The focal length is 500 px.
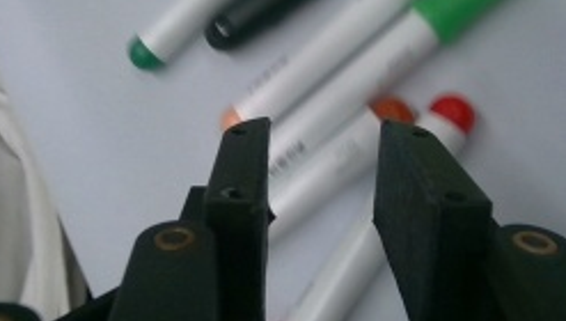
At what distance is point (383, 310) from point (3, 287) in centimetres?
23.3

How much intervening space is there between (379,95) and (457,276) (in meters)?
0.097

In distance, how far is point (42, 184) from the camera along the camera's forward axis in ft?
0.963

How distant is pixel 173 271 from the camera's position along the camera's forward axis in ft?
0.210

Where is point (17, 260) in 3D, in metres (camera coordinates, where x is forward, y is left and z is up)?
(0.298, 0.158, -0.059)

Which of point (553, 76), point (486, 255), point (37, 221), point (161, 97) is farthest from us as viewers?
point (37, 221)

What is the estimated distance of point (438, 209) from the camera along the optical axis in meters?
0.073

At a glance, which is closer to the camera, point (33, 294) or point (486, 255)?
point (486, 255)

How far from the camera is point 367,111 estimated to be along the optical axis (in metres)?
0.162

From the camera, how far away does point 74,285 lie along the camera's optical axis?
11.14 inches

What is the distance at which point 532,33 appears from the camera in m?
0.158

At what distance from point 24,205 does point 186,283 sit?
0.936ft

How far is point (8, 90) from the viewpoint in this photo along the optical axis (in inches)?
8.92

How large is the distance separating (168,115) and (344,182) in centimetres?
7.8

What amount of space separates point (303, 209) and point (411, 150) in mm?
80

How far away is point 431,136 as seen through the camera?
3.77 inches

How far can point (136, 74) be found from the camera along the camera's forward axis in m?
0.205

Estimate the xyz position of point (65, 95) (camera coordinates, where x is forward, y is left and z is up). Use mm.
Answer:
(215, 96, 29)

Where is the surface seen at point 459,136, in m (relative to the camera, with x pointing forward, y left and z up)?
(0.153, -0.054, 0.008)

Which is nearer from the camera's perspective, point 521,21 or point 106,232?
point 521,21

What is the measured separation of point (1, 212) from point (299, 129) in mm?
221

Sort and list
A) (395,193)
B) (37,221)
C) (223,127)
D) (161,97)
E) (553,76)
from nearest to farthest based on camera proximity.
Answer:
(395,193)
(553,76)
(223,127)
(161,97)
(37,221)
